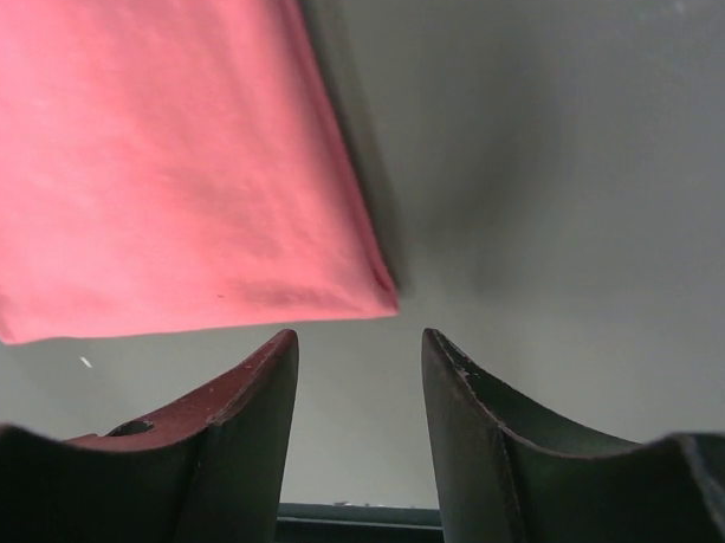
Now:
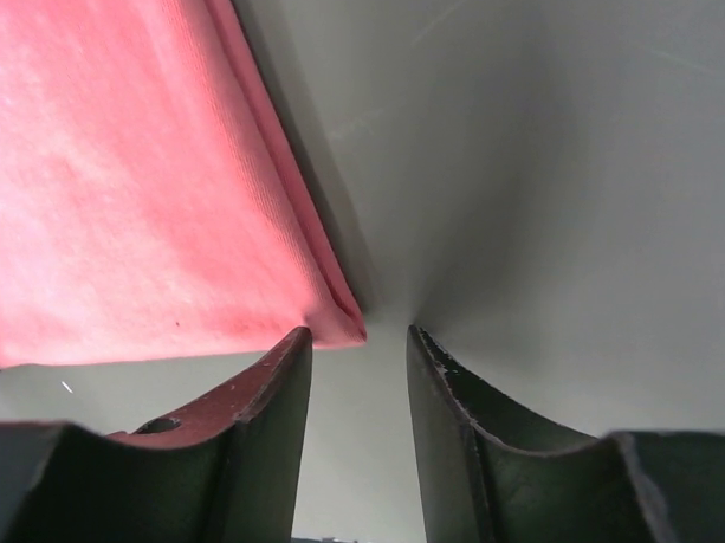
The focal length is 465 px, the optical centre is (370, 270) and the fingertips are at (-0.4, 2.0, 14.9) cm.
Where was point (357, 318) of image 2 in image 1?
[391, 292]
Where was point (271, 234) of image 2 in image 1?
[323, 213]
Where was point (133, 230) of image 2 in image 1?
[187, 207]
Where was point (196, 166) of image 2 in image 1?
[258, 149]
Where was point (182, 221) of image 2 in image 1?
[237, 200]
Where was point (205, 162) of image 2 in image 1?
[266, 146]
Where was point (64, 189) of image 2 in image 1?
[122, 169]
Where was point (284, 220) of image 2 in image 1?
[335, 201]
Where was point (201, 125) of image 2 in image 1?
[268, 113]
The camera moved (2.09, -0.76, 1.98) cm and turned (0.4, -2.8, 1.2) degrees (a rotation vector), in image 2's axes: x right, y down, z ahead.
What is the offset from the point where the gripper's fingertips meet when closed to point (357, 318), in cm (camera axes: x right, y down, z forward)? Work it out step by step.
In image 1: (391, 292)
Lens distortion: small
Corrected for the turn = (391, 292) rotated by (-0.4, 2.8, -1.2) degrees = (414, 295)
Parallax in x = 414 - 357 = 57 px
Pixels from centre = 414 - 370 = 44 px
Depth = (focal length * move right - pixels from centre * move ahead) / parallax = (465 * 2.09 - 44 * 1.98) / 57 = (971.85 - 87.12) / 57 = 884.73 / 57 = 15.5 cm
Right of the camera = (x - centre x) * depth / focal length = (357 - 370) * 15.5 / 465 = -0.4 cm
Down from the camera = (y - centre y) * depth / focal length = (318 - 270) * 15.5 / 465 = 1.6 cm
Offset = (right, down, depth) - fingertips = (-0.4, 1.6, 15.5) - (-0.4, 2.0, 14.9) = (0.0, -0.4, 0.6) cm
Would closing now pinch that exact spot? maybe
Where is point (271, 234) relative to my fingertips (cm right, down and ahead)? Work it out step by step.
In image 1: (323, 213)
Lens distortion: small
Corrected for the turn = (323, 213) rotated by (-0.4, 2.8, -1.2) degrees = (345, 217)
Parallax in x = 345 - 271 = 74 px
Pixels from centre = 345 - 370 = -25 px
Depth = (focal length * move right - pixels from centre * move ahead) / parallax = (465 * 2.09 - (-25) * 1.98) / 74 = (971.85 - (-49.5)) / 74 = 1021.35 / 74 = 13.8 cm
Right of the camera = (x - centre x) * depth / focal length = (271 - 370) * 13.8 / 465 = -2.9 cm
Down from the camera = (y - centre y) * depth / focal length = (234 - 270) * 13.8 / 465 = -1.1 cm
Offset = (right, down, depth) - fingertips = (-2.9, -1.1, 13.8) - (-0.4, 2.0, 14.9) = (-2.5, -3.1, -1.1) cm
Would closing now pinch that exact spot? no
